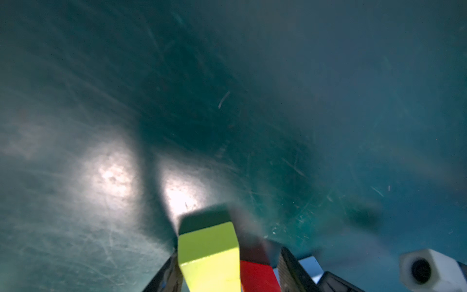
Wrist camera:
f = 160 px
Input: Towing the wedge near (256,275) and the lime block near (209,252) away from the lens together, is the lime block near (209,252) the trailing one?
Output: Yes.
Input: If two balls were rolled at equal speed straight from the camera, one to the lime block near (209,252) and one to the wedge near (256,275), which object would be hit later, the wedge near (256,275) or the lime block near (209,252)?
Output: The wedge.
